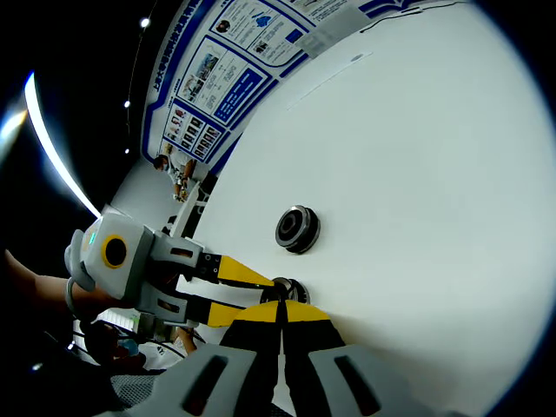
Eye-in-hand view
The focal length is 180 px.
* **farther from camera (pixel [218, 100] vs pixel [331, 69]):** Pixel [218, 100].
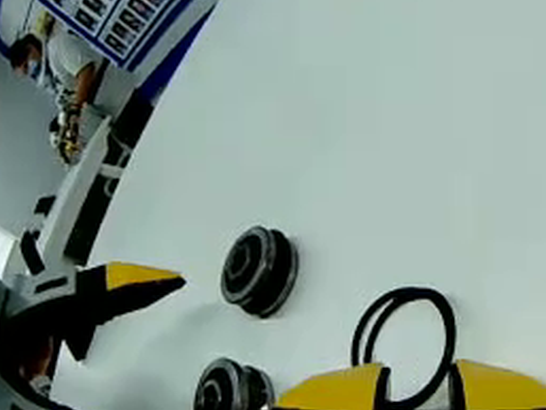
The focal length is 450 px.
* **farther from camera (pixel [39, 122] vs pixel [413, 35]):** Pixel [39, 122].
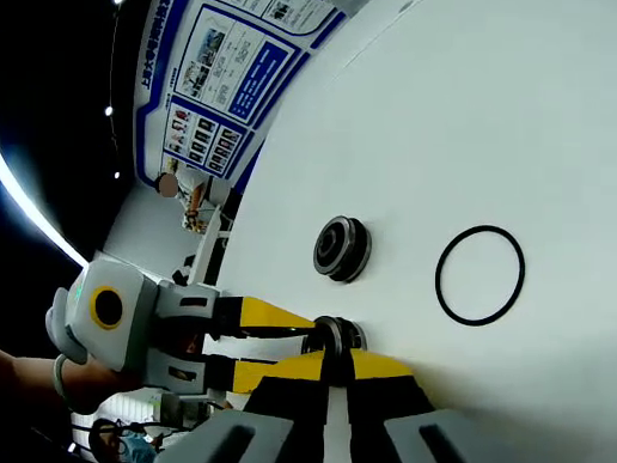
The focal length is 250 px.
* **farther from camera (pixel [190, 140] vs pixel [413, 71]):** Pixel [190, 140].
